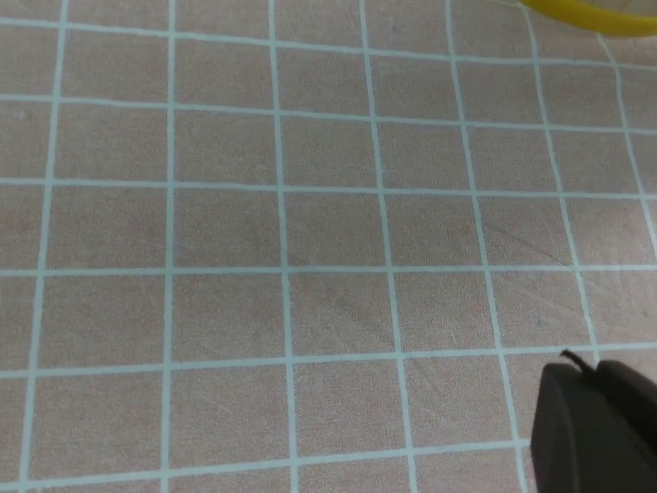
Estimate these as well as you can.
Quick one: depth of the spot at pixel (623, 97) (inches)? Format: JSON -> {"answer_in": 13.7}
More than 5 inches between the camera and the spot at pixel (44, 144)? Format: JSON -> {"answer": true}
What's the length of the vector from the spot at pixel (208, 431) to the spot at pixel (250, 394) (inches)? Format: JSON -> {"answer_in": 0.8}
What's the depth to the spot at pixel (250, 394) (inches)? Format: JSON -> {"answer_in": 9.8}
